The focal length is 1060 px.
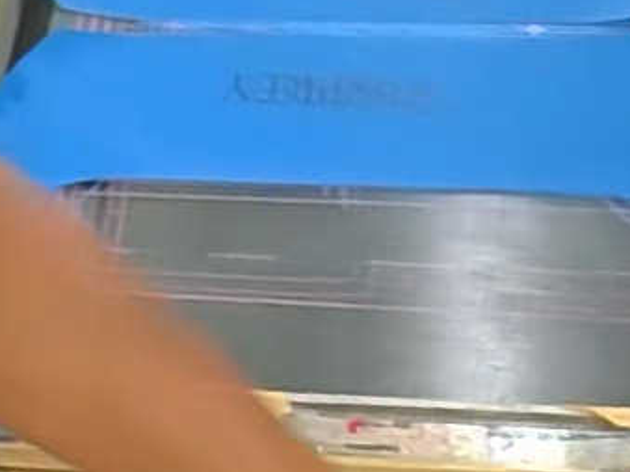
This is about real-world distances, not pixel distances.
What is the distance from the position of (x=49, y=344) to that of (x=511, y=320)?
1.115 ft

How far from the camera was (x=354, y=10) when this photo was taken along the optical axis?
734 mm

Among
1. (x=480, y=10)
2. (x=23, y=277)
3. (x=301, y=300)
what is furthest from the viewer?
(x=480, y=10)

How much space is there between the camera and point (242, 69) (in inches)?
27.63

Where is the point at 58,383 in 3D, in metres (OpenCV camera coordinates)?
(-0.085, 0.049, 0.343)

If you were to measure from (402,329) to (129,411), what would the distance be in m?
0.29

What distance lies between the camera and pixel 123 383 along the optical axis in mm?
341

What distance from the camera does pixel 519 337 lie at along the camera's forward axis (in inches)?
24.01

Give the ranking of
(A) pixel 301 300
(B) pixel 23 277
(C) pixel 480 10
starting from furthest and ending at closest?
1. (C) pixel 480 10
2. (A) pixel 301 300
3. (B) pixel 23 277

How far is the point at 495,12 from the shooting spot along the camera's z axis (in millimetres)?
729

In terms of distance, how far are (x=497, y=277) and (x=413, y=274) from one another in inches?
1.87

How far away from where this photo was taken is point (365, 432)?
1.803 feet

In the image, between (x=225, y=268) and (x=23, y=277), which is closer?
(x=23, y=277)

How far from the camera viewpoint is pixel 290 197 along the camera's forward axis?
656 mm

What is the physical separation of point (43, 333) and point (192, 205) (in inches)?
12.51

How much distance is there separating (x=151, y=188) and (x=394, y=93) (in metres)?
0.17

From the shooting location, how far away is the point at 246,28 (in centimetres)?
72.1

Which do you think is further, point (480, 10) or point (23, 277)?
point (480, 10)

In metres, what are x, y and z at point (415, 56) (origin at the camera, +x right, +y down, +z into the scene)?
(0.065, -0.118, 0.713)

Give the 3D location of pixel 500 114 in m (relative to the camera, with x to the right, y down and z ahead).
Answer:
(0.114, -0.075, 0.679)

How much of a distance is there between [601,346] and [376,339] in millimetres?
122

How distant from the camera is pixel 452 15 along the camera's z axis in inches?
28.65

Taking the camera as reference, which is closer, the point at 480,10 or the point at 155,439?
the point at 155,439
